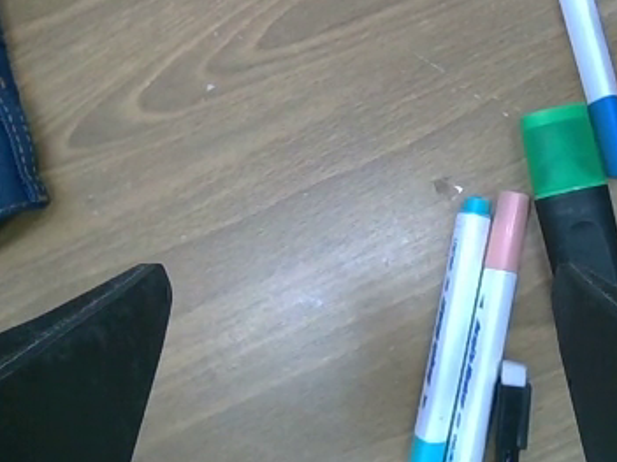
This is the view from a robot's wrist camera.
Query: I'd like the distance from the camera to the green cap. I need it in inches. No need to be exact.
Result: ~10 in.
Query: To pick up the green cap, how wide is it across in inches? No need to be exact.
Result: ~1 in.
